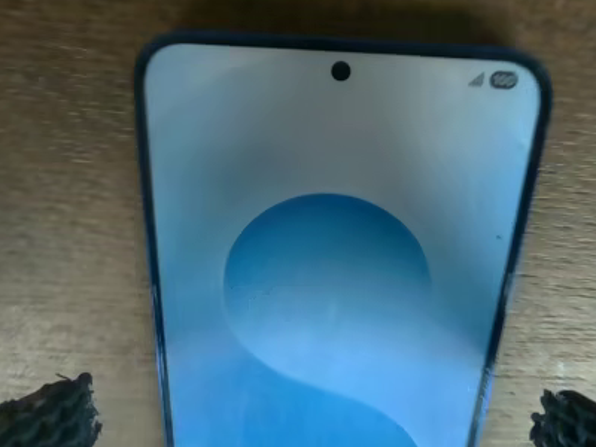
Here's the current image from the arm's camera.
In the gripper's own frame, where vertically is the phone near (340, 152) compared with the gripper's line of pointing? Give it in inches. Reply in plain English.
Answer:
1.8 inches up relative to the gripper axis.
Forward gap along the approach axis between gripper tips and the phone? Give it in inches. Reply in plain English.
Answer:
Looks like 0.8 inches.
